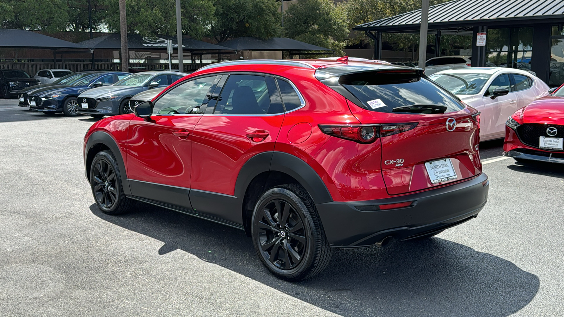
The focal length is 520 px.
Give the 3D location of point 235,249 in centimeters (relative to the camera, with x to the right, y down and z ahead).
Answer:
(-42, 84, 480)

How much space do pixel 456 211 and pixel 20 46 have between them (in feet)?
96.8

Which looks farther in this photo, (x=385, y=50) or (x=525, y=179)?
(x=385, y=50)

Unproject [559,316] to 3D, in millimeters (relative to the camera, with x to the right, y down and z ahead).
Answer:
(1848, 1055, 3479)

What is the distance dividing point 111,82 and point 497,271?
17249 mm

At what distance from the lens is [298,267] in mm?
3965

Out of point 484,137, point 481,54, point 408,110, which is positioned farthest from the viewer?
point 481,54

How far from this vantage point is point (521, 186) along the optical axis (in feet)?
23.5

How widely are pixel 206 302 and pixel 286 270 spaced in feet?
2.26

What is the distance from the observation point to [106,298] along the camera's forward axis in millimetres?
3768

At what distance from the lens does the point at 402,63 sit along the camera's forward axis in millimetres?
23281

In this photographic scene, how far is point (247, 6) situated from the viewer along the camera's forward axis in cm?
3797

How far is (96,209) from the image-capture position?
20.2 feet

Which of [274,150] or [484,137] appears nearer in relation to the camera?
[274,150]

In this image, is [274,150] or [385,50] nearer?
[274,150]

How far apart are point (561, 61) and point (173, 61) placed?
3069 centimetres

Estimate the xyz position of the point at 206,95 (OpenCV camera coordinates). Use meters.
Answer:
(-0.70, -0.58, 4.83)

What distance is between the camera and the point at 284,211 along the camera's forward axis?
401 cm

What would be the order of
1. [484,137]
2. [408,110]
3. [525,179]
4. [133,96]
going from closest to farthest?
[408,110]
[525,179]
[484,137]
[133,96]

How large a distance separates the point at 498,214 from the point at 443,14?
1772 cm

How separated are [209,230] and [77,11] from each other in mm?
35181

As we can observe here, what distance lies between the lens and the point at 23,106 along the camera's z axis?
18.6 meters

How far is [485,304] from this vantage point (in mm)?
3654
